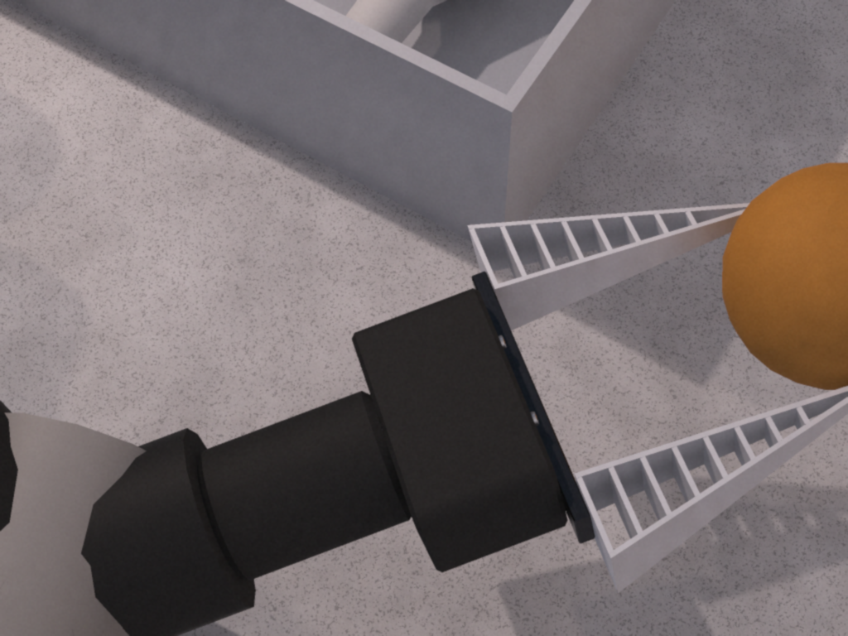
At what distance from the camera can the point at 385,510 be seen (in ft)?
1.500

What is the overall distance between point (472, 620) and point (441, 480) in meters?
0.137

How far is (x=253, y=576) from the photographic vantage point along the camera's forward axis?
46.6cm

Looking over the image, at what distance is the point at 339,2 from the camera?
0.699 meters

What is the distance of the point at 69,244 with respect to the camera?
64.0 centimetres

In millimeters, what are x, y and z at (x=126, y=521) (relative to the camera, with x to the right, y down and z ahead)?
(-101, 69, 444)

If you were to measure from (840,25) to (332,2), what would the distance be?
0.268m

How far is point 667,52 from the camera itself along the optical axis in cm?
68.4

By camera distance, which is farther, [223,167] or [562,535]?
[223,167]

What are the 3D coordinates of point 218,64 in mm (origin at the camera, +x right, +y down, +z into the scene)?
(-99, -122, 633)

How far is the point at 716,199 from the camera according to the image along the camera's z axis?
25.34 inches

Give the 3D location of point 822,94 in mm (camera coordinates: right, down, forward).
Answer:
(203, -114, 670)

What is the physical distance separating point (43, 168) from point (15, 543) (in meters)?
0.274

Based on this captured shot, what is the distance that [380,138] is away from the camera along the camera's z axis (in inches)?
23.74

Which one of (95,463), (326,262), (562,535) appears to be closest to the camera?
(95,463)

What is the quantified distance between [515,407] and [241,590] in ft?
0.384

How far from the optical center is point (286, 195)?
65.0 cm

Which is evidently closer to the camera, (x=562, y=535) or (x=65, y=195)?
(x=562, y=535)

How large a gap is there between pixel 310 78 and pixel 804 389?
0.869 feet

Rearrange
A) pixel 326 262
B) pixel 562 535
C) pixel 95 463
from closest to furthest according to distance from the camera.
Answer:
pixel 95 463, pixel 562 535, pixel 326 262

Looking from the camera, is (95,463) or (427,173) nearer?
(95,463)

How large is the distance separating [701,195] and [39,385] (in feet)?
1.080

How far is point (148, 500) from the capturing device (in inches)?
17.55
